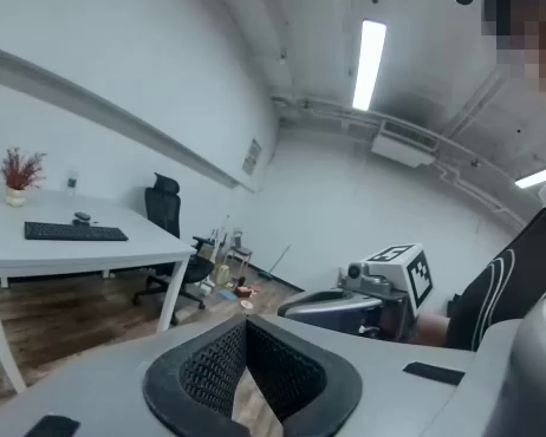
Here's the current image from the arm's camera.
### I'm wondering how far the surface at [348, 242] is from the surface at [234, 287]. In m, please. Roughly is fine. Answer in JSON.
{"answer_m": 2.1}

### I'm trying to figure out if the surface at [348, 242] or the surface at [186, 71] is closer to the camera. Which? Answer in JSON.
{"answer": "surface at [186, 71]"}

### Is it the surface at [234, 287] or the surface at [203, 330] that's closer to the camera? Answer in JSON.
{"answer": "surface at [203, 330]"}

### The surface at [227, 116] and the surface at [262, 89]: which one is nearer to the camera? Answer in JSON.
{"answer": "surface at [227, 116]"}

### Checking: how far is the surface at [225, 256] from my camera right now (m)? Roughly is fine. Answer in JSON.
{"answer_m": 3.0}

